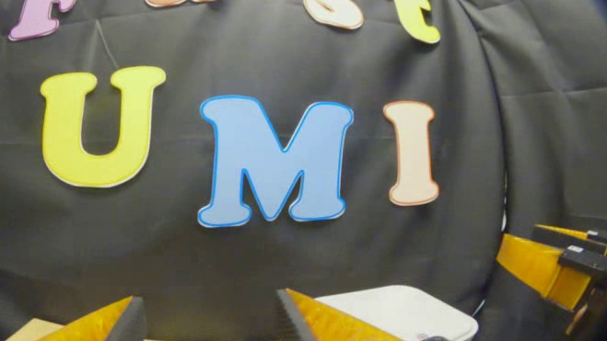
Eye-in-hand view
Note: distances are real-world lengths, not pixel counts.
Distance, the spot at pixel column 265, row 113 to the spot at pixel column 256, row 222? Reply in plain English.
The distance is about 31.0 cm.
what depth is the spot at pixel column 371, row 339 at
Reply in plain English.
The spot at pixel column 371, row 339 sits about 10.0 cm away.
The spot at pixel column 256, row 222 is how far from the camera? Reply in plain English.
It's roughly 70.0 cm from the lens.
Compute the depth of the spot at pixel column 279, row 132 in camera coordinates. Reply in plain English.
The camera is 73.7 cm from the spot at pixel column 279, row 132.
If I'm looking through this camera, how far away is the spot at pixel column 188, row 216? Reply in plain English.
Somewhere near 64.7 cm.
